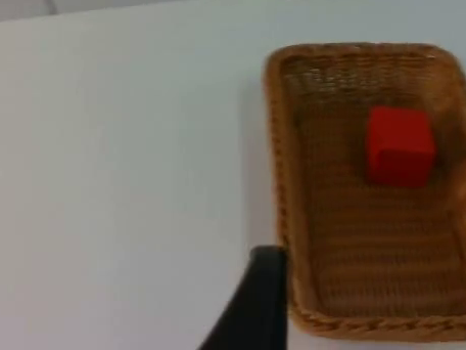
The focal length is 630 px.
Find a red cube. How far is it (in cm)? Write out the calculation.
Position in the image: (400, 137)
Endpoints: (401, 108), (401, 185)
Apparent span = 185 - 108 = 77 px
True span ≈ 6.9 cm
Depth = focal length * true span / apparent span = 630 * 6.9 / 77 = 56.5 cm
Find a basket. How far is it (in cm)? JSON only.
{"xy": [429, 263], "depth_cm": 52.2}
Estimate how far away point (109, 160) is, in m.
0.612
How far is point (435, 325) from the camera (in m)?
0.433
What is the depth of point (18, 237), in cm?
55.3
